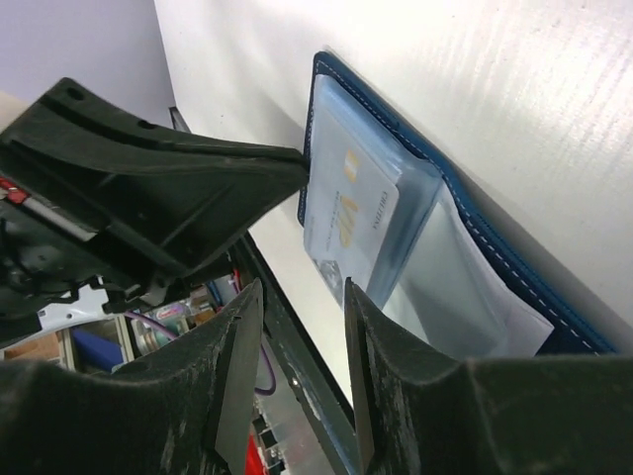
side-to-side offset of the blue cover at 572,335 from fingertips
6.7 centimeters right.
